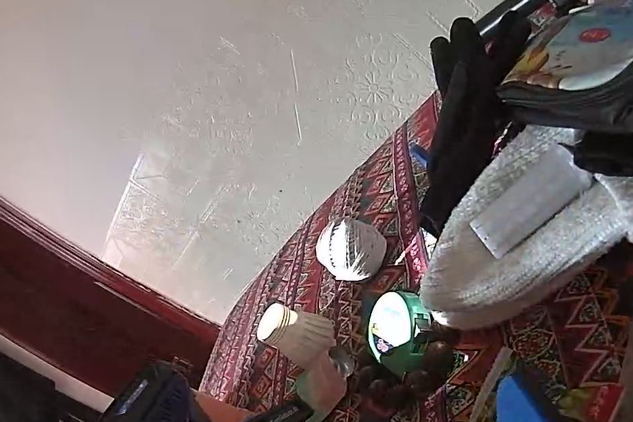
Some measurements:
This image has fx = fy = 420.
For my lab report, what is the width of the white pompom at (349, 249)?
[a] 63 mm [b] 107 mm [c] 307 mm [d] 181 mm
a
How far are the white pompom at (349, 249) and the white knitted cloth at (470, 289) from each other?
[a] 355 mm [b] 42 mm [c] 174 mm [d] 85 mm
c
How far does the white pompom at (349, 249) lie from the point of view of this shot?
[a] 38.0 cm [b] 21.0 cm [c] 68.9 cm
a
